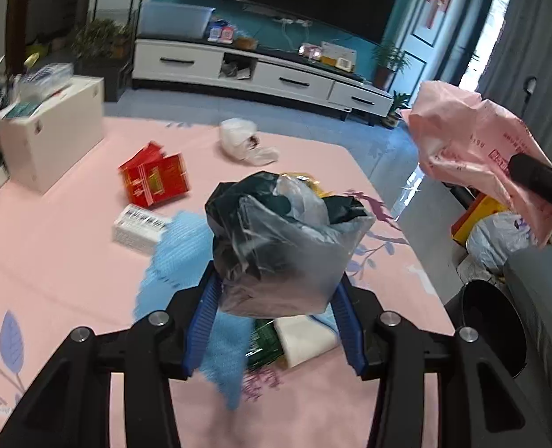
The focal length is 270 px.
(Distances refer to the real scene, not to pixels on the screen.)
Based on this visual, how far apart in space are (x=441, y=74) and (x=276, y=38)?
71.35 inches

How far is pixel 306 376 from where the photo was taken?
251mm

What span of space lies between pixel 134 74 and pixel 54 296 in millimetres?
1801

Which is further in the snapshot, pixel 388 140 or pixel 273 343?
pixel 388 140

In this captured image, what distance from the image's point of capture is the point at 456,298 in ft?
1.255

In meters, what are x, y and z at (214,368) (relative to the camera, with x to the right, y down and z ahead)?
(-0.054, 0.132, 0.219)

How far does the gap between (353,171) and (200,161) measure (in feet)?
1.084

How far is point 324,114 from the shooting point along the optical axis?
204.1 cm

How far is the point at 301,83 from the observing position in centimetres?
179.2

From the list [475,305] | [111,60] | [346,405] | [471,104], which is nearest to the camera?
[471,104]

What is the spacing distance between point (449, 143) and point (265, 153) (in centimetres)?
39.0

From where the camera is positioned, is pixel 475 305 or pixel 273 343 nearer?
pixel 273 343

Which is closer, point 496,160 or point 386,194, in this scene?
point 496,160

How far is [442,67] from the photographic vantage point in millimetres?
2109

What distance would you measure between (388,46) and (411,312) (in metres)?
2.415

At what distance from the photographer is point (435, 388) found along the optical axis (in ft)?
0.853

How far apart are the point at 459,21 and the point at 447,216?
216.2 cm

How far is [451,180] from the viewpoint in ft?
0.449

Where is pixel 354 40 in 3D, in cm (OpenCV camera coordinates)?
(66.4, -151.2, 183.3)

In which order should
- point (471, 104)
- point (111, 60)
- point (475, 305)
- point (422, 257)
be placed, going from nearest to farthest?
point (471, 104)
point (475, 305)
point (422, 257)
point (111, 60)

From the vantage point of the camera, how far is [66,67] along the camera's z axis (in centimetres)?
27.8

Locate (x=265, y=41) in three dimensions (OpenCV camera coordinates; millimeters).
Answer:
(-78, -1359, 1720)

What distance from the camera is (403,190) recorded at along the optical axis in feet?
4.970
